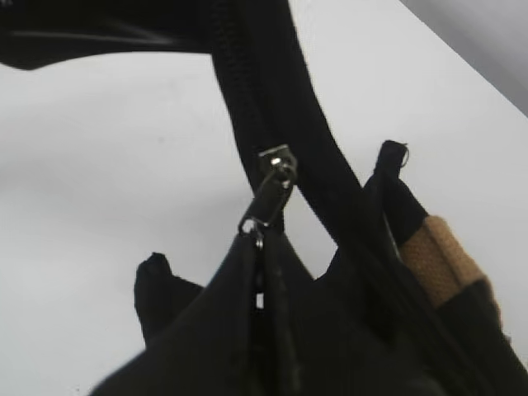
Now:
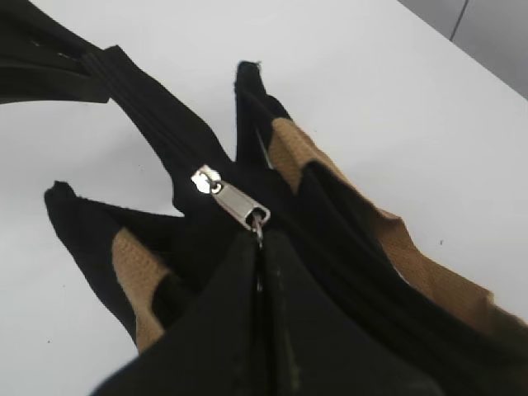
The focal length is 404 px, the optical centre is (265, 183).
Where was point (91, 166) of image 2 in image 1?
[154, 199]
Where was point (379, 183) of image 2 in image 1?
hidden
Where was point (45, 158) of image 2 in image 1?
[110, 183]
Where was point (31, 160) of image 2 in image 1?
[96, 182]
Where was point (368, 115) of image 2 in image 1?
[458, 201]
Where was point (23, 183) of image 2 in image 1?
[83, 205]
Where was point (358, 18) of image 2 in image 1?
[452, 96]
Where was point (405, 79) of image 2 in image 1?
[501, 169]
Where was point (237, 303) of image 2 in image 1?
on the gripper
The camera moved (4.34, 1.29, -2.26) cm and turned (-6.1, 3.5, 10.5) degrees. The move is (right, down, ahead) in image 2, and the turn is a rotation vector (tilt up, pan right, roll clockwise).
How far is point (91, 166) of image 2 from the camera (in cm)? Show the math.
Match in image 1: (154, 199)
Lens distortion: small
With the camera's turn undone = (154, 199) rotated by (6.1, -3.5, -10.5) degrees = (128, 179)
Shift in x = 128 - 91 = 37 px
Pixels from centre = 128 - 265 = -137 px
Depth = (focal length × move right - pixels from centre × move ahead) / shift = (404 × 4.34 - (-137) × (-2.26)) / 37 = (1753.36 - 309.62) / 37 = 1443.74 / 37 = 39.0 cm
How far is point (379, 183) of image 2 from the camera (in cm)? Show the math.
Match in image 1: hidden, so can't triangulate
Estimated depth ≈ 33.8 cm
